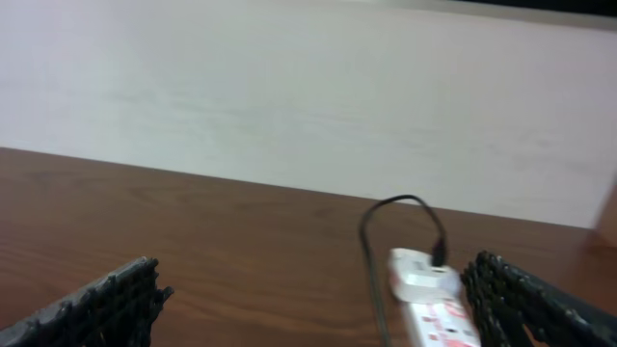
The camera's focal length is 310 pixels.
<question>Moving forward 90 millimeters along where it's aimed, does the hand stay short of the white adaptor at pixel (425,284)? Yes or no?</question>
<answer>Yes.</answer>
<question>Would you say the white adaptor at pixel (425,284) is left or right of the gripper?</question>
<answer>Right.</answer>
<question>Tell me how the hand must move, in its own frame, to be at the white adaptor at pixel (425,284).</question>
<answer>131 millimeters right, 184 millimeters down, 190 millimeters forward.</answer>
